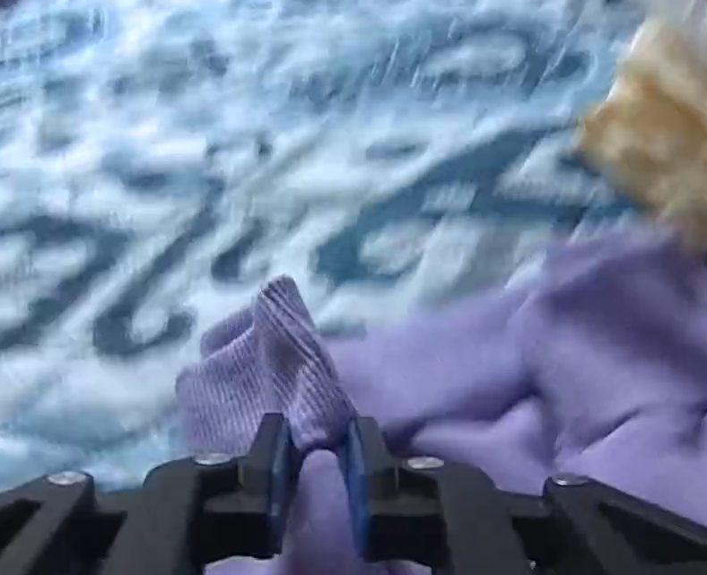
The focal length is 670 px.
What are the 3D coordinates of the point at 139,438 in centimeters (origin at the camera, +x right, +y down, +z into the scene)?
(-7.3, 5.2, 21.6)

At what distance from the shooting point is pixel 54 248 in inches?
11.99

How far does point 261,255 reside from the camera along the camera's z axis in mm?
285

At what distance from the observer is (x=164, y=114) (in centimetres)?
40.3

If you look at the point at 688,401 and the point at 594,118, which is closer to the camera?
the point at 688,401

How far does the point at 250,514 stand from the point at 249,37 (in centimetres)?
46.8

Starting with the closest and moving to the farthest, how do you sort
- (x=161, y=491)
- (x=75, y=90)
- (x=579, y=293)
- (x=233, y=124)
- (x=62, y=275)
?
(x=161, y=491) < (x=579, y=293) < (x=62, y=275) < (x=233, y=124) < (x=75, y=90)

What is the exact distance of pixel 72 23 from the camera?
0.590 meters

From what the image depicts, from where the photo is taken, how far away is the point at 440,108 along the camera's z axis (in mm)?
379

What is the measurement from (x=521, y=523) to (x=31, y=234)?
0.984 feet

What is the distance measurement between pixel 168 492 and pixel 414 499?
1.53 inches

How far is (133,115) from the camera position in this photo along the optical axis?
0.407m

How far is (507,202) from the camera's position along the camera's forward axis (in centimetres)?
30.2

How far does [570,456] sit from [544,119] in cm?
23.2

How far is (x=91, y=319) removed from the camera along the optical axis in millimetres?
263

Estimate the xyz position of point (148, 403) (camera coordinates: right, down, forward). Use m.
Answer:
(-0.072, 0.041, 0.227)

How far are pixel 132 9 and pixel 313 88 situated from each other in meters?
0.307

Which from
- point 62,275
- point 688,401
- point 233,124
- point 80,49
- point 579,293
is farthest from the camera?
point 80,49

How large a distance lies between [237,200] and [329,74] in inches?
5.99

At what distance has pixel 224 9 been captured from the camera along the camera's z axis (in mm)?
563

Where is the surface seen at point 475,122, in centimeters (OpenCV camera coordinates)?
(6.9, -9.2, 36.2)

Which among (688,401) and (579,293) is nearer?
(688,401)
